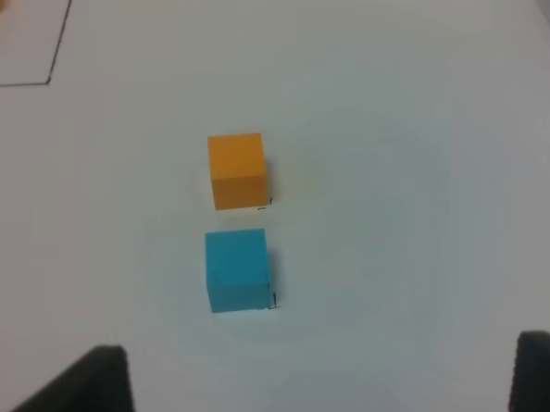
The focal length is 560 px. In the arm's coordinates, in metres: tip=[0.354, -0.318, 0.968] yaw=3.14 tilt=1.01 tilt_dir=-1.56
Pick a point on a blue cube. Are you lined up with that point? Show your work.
Blue cube: pixel (237, 264)
Where the gripper would land if lowered straight down: below the picture
Gap right in the picture ≈ -0.044 m
Gap up in the picture ≈ 0.143 m
Picture right, in the arm's axes = (cos(yaw), sin(yaw)) = (cos(3.14), sin(3.14)) = (-1.000, 0.002)
Picture up, in the arm's axes = (-sin(yaw), cos(yaw)) = (-0.002, -1.000)
Move = gap right * picture right + gap up * picture up = -0.044 * (-1.000, 0.002) + 0.143 * (-0.002, -1.000) = (0.044, -0.143) m
New position = tip + move = (0.354, -0.318) + (0.044, -0.143) = (0.398, -0.461) m
Length of the move = sqrt(0.044^2 + (-0.143)^2) = 0.150 m
Lined up (within 0.02 m)? 0.150 >= 0.02, so no
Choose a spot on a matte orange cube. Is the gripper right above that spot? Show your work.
Matte orange cube: pixel (237, 159)
Where the gripper would land if lowered straight down: below the picture
Gap right in the picture ≈ -0.048 m
Gap up in the picture ≈ 0.228 m
Picture right, in the arm's axes = (cos(yaw), sin(yaw)) = (cos(3.14), sin(3.14)) = (-1.000, 0.002)
Picture up, in the arm's axes = (-sin(yaw), cos(yaw)) = (-0.002, -1.000)
Move = gap right * picture right + gap up * picture up = -0.048 * (-1.000, 0.002) + 0.228 * (-0.002, -1.000) = (0.048, -0.228) m
New position = tip + move = (0.354, -0.318) + (0.048, -0.228) = (0.402, -0.546) m
Length of the move = sqrt(0.048^2 + (-0.228)^2) = 0.233 m
Lined up (within 0.02 m)? 0.233 >= 0.02, so no
